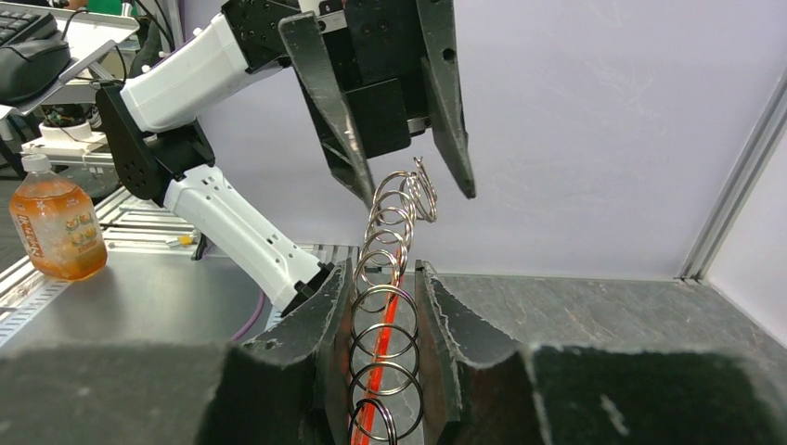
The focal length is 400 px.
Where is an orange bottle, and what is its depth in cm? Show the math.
Pixel: (53, 212)
Opposite edges: (28, 156), (81, 279)
Span in the image = √((81 - 28)² + (279 - 156)²) = 134 px
Real span ≈ 20.2 cm
Distance = focal length × real span / span in the image = 400 × 20.2 / 134 = 60.3 cm
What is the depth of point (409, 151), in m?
0.721
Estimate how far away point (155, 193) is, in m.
0.446
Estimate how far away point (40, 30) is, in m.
0.458
